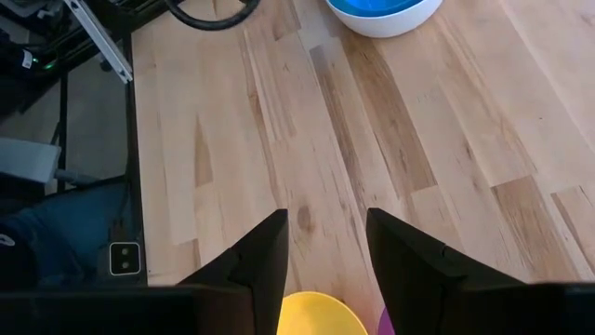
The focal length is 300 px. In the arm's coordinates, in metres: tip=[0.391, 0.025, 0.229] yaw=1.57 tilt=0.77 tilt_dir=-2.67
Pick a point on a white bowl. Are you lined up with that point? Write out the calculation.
White bowl: at (387, 26)
Going straight down, the gripper lands at: (405, 250)
Error right in the image ≈ 0.009 m, after correcting for the viewing angle (in raw pixels, the point is left of the landing spot)
Error up in the image ≈ 0.245 m
Image right, in the arm's axes = (cos(yaw), sin(yaw)) = (cos(1.57), sin(1.57)) = (0.001, 1.000)
Image up, in the arm's axes = (-sin(yaw), cos(yaw)) = (-1.000, 0.001)
Move = error right × image right + error up × image up = 0.009 × (0.001, 1.000) + 0.245 × (-1.000, 0.001) = (-0.245, 0.009) m
New position = tip + move = (0.391, 0.025) + (-0.245, 0.009) = (0.146, 0.034) m
Length of the move = √((-0.245)² + 0.009²) = 0.245 m
Lined up (within 0.02 m)? 0.245 ≥ 0.02, so no
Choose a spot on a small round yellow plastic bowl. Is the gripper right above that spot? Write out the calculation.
Small round yellow plastic bowl: at (314, 314)
Going straight down, the gripper lands at: (405, 250)
Error right in the image ≈ -0.100 m
Error up in the image ≈ -0.066 m
Image right, in the arm's axes = (cos(yaw), sin(yaw)) = (cos(1.57), sin(1.57)) = (0.001, 1.000)
Image up, in the arm's axes = (-sin(yaw), cos(yaw)) = (-1.000, 0.001)
Move = error right × image right + error up × image up = -0.100 × (0.001, 1.000) + (-0.066) × (-1.000, 0.001) = (0.066, -0.100) m
New position = tip + move = (0.391, 0.025) + (0.066, -0.100) = (0.457, -0.075) m
Length of the move = √(0.066² + (-0.100)²) = 0.120 m
Lined up (within 0.02 m)? 0.120 ≥ 0.02, so no
